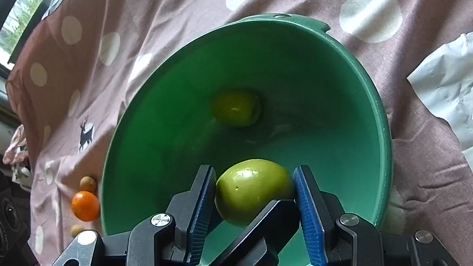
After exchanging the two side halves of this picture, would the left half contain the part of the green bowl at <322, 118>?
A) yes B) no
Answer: A
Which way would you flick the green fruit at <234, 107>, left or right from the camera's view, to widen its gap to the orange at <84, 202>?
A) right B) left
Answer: A
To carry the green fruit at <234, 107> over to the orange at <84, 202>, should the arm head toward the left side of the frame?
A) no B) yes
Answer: B
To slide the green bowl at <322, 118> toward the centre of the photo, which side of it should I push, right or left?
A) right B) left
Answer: A
